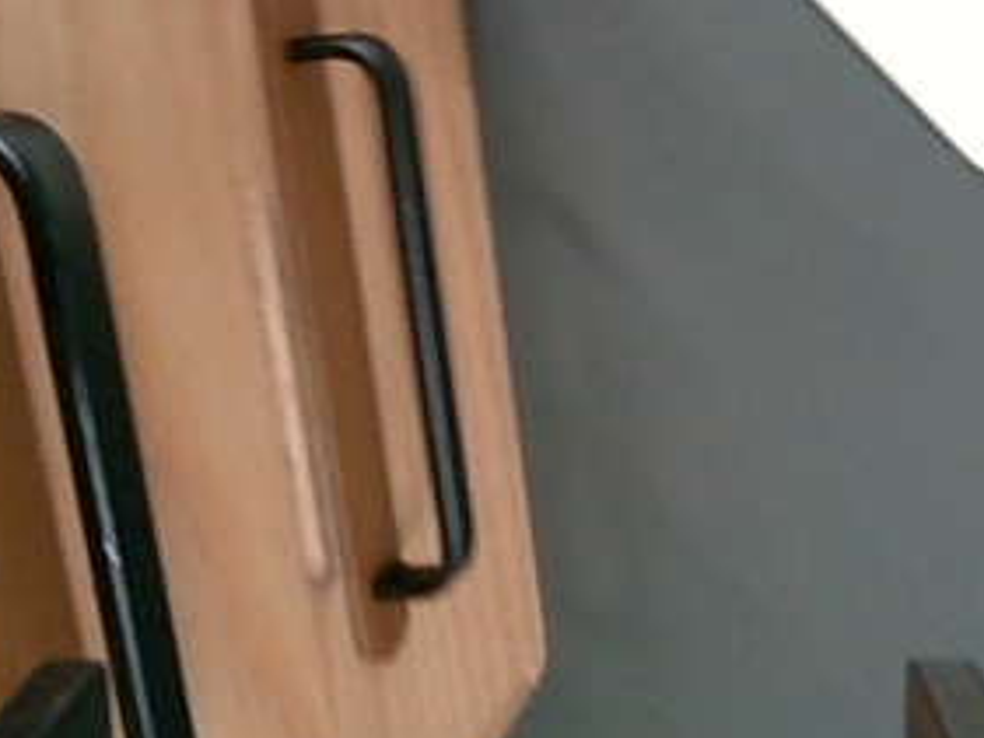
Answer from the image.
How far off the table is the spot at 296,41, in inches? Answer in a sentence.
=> Its height is 5.1 in.
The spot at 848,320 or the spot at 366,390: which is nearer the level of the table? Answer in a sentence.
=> The spot at 848,320 is lower.
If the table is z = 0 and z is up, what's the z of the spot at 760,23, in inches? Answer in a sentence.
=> It's 0.0 in up.
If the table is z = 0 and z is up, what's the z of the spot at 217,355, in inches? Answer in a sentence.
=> It's 7.6 in up.
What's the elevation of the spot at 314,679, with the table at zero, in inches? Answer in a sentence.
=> Its height is 6.9 in.
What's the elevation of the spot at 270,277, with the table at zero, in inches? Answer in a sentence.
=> It's 6.4 in up.
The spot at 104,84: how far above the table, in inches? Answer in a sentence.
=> Its height is 8.6 in.
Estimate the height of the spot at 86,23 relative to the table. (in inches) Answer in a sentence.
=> It's 8.6 in up.
